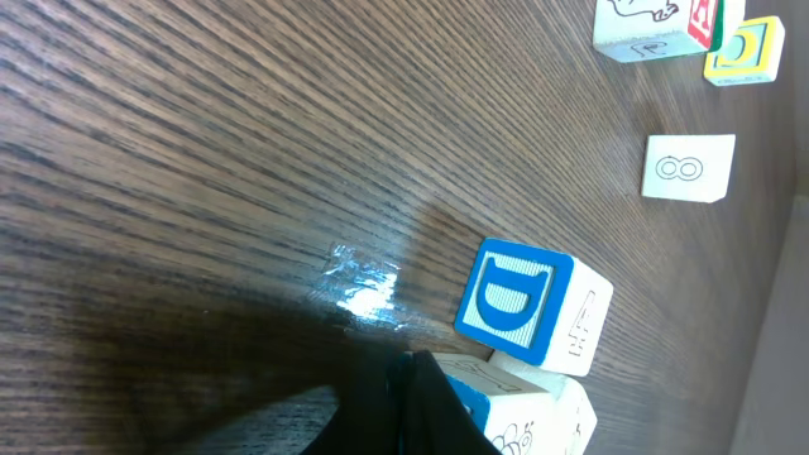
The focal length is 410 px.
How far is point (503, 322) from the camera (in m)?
0.110
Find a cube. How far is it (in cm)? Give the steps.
Pixel: (535, 303)
Edges: (467, 282), (602, 327)
Size in the image = √((602 - 467)² + (327 - 282)²) = 142 px
Physical size ≈ 4.0 cm
Depth = focal length × physical size / size in the image = 410 × 4.0 / 142 = 11.5 cm
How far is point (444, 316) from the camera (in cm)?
11.8
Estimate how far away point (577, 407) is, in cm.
12.0
